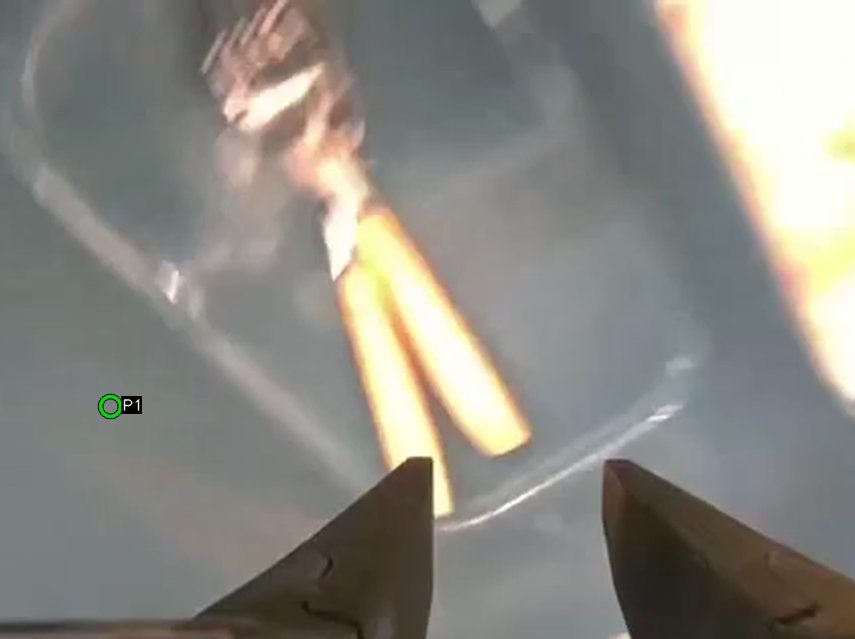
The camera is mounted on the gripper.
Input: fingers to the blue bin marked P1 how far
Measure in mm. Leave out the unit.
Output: 129
